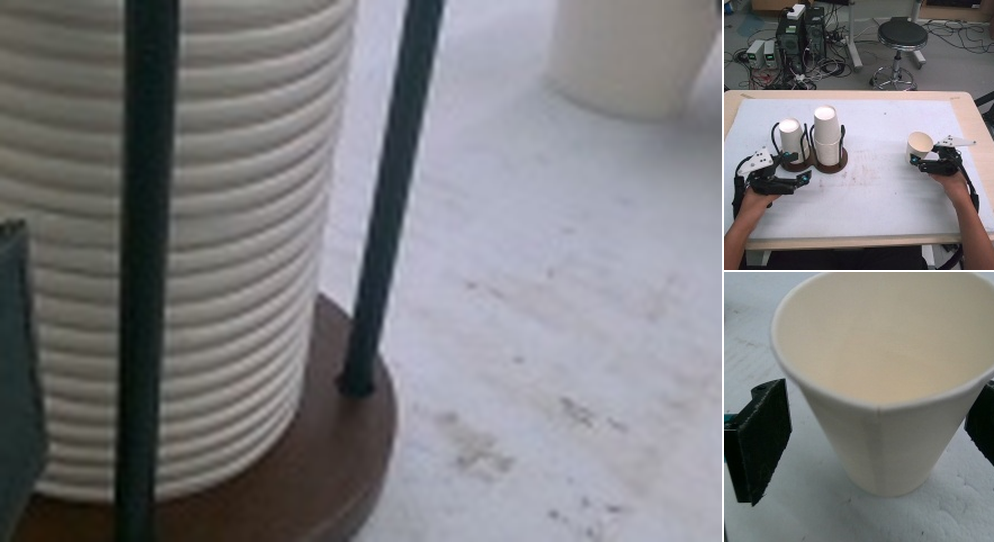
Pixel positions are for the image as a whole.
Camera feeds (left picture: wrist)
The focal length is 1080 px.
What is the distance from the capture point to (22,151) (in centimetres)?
15.3

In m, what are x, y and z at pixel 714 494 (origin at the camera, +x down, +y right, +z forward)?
(0.049, 0.077, 0.238)

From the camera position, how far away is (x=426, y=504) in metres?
0.222

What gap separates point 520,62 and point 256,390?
271mm

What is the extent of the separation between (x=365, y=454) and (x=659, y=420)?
80 mm

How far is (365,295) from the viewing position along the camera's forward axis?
219mm

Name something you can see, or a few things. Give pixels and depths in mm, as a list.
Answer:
- brown cup holder (242,515): 196 mm

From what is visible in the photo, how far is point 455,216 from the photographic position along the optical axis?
0.322 m

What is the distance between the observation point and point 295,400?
218 mm

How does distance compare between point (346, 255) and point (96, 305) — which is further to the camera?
point (346, 255)

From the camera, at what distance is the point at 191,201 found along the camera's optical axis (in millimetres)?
160

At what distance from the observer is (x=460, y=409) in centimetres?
24.9

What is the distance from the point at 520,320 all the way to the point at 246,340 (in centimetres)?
11.3

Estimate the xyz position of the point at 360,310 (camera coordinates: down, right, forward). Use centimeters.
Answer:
(0.8, 0.0, 22.1)

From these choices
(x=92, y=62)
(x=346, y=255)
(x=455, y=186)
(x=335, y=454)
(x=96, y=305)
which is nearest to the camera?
(x=92, y=62)

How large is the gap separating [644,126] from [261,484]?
24.6cm

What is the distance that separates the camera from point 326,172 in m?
0.185
